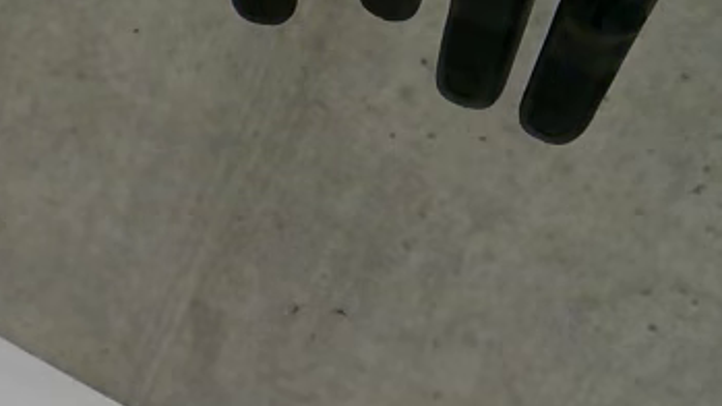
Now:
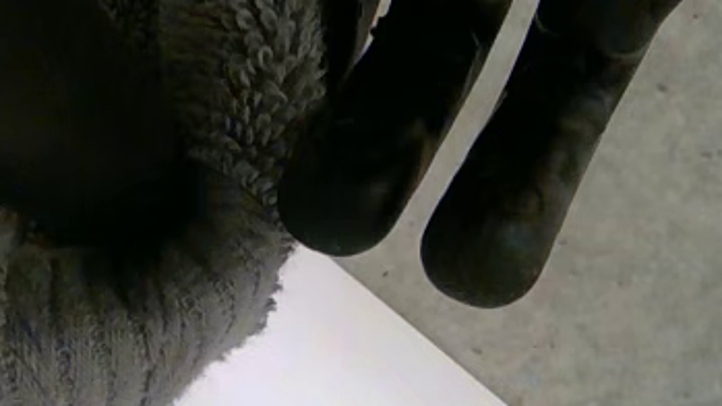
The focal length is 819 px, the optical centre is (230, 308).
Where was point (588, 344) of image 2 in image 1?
out of view
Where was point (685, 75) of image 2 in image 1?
out of view
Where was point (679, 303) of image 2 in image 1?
out of view
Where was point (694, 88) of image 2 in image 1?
out of view
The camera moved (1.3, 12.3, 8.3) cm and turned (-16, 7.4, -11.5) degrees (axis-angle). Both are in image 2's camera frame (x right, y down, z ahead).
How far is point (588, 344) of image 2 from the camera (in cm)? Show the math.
In image 1: out of view, so can't triangulate
Depth by eye: about 63.3 cm
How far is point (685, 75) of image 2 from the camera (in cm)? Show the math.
In image 1: out of view, so can't triangulate
Depth by eye: about 56.2 cm
